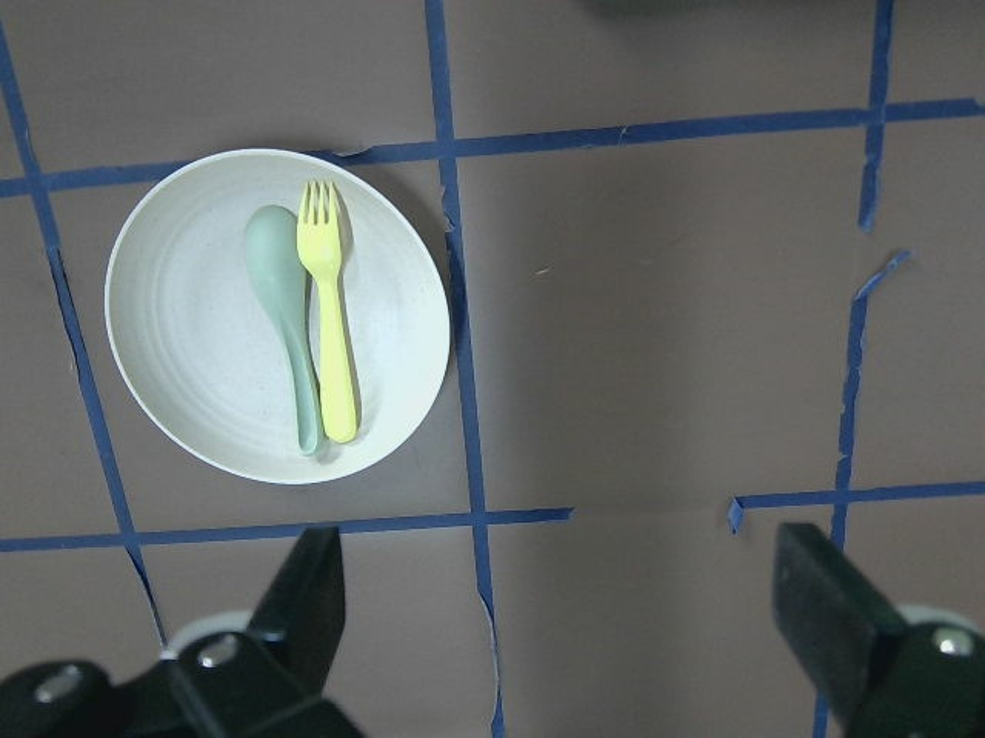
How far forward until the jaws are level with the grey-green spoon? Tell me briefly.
Around 26.5 cm to go.

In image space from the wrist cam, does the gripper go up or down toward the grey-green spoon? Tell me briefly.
It's up.

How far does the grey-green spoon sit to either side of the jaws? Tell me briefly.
Probably 14.7 cm to the left.

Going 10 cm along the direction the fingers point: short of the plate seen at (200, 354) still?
Yes.

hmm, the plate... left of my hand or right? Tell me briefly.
Easy: left.

